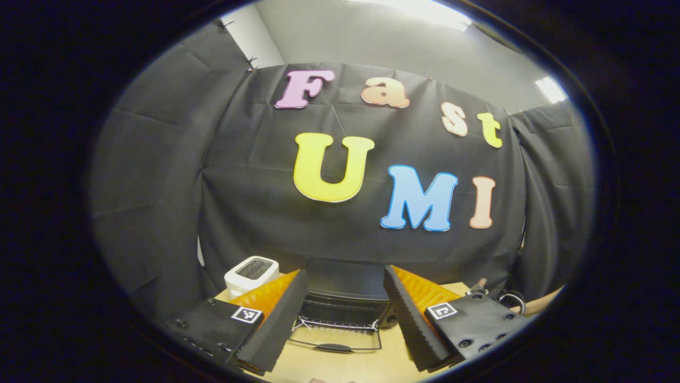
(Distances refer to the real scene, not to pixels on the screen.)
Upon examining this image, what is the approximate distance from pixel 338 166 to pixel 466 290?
3.384 feet

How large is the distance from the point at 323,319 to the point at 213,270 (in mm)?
793

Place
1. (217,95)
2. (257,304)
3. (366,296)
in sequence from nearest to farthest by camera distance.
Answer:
(257,304), (366,296), (217,95)

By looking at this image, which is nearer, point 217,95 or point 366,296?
point 366,296

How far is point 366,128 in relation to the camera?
27.84 inches

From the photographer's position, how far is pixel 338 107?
70.8 cm

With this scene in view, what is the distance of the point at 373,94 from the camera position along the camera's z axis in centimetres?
70.0

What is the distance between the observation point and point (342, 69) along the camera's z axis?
0.70 m

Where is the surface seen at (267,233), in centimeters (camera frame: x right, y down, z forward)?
(-34.0, 20.1, 72.3)

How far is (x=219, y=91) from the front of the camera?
1.865 ft

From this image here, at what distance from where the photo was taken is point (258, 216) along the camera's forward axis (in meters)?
0.72

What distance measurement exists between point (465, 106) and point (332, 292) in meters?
1.24

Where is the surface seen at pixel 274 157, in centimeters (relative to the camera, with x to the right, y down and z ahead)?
(-29.9, -19.8, 71.1)

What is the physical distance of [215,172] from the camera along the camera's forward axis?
0.70 metres

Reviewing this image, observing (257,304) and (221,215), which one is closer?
(257,304)

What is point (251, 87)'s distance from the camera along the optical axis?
2.306 ft

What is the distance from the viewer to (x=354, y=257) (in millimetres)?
713

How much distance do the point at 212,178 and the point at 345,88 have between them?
86.8 cm

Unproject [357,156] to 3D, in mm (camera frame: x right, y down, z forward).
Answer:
(74, -189, 706)

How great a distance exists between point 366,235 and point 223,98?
44.10 inches

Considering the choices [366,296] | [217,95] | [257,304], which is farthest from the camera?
[217,95]

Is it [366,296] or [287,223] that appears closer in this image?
[366,296]

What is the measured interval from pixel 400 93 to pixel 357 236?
2.756 feet
